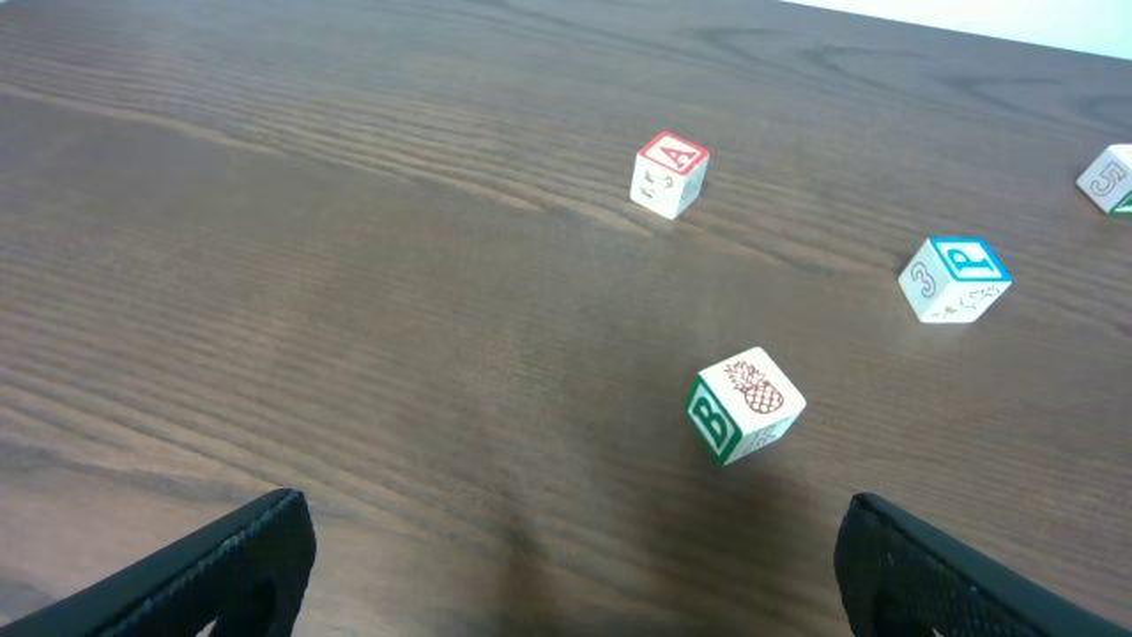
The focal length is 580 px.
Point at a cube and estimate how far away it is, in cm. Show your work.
Position in the image: (745, 400)
Edge pixels: (700, 430), (784, 375)
Size in pixels = √((784 − 700)² + (430 − 375)²) = 100 px
Real size ≈ 3.9 cm
Distance = focal length × real size ÷ size in pixels = 580 × 3.9 ÷ 100 = 22.6 cm
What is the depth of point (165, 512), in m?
0.203
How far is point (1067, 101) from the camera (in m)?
0.432
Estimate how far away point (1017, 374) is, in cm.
26.6
